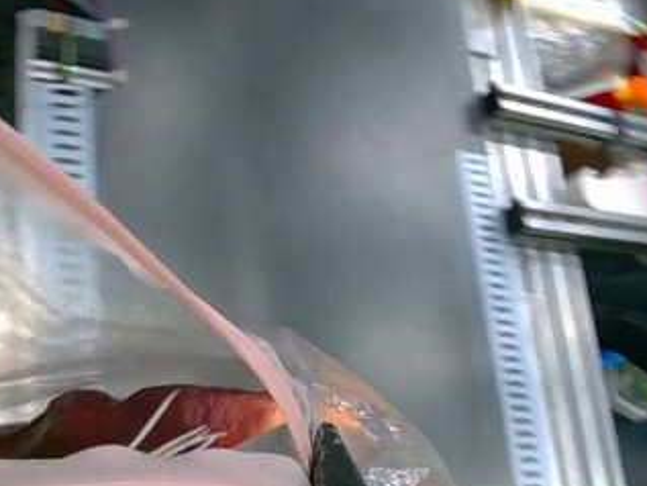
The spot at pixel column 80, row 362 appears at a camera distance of 51.3 cm.
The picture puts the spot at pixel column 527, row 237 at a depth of 75.3 cm.
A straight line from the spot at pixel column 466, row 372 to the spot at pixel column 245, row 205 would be 23.1 cm long.
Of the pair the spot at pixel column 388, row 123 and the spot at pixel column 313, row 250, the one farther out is the spot at pixel column 388, row 123.
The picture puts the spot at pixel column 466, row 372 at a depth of 66.6 cm.
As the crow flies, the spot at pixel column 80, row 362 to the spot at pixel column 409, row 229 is 30.9 cm.
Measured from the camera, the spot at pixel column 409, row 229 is 69.6 cm away.
